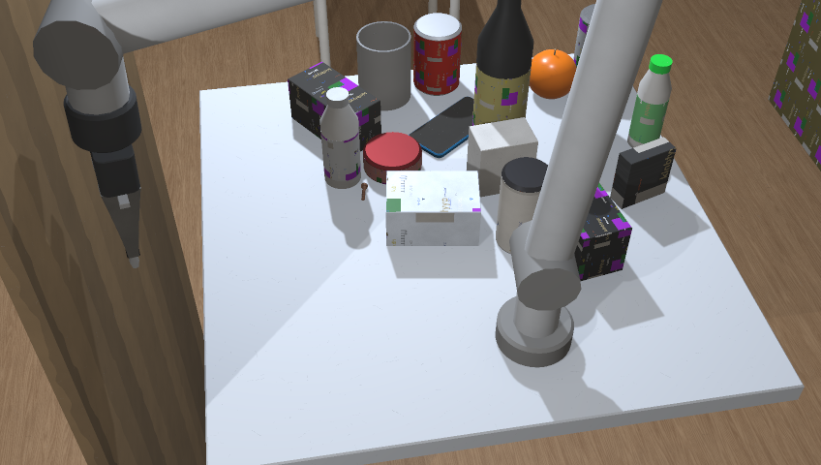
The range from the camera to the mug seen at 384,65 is 1.39 metres.
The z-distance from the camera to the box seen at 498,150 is 1.26 metres.
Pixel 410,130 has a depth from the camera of 1.42 metres.
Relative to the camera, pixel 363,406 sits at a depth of 1.06 metres.
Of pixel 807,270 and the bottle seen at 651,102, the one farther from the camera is pixel 807,270.
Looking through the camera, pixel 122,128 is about 0.85 metres away.
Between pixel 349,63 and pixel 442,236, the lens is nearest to pixel 442,236.
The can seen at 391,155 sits 1.32 metres from the camera.
